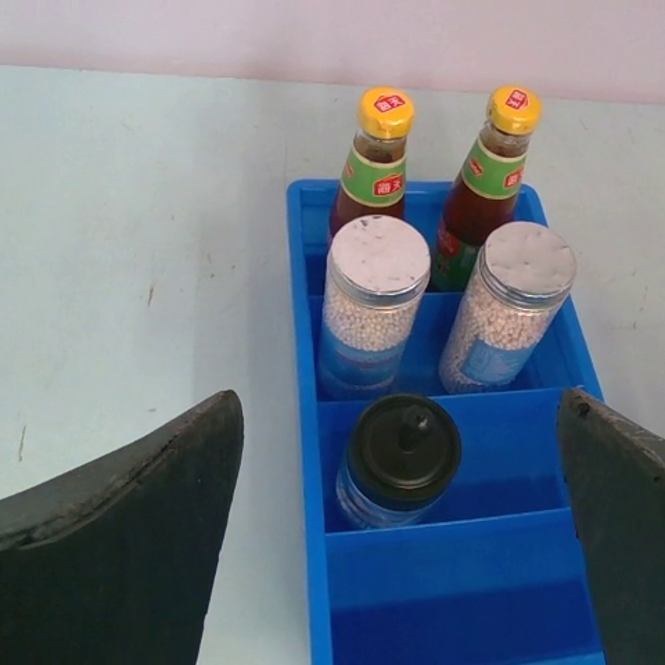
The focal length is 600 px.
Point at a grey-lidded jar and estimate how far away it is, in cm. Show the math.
Pixel: (522, 270)
Endpoints: (464, 297), (547, 328)
Apparent span = sqrt((547 - 464)**2 + (328 - 297)**2) = 89 px
Real span ~ 5.5 cm
Distance from the camera = focal length * real span / apparent span = 600 * 5.5 / 89 = 37.1 cm
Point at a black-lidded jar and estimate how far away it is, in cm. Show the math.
Pixel: (401, 463)
Endpoints: (347, 446), (449, 482)
Apparent span = sqrt((449 - 347)**2 + (482 - 446)**2) = 108 px
Real span ~ 5.8 cm
Distance from the camera = focal length * real span / apparent span = 600 * 5.8 / 108 = 32.2 cm
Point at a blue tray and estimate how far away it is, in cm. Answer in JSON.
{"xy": [453, 589], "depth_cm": 39.5}
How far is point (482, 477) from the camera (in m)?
0.438
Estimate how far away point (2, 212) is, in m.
0.487
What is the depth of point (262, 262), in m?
0.506
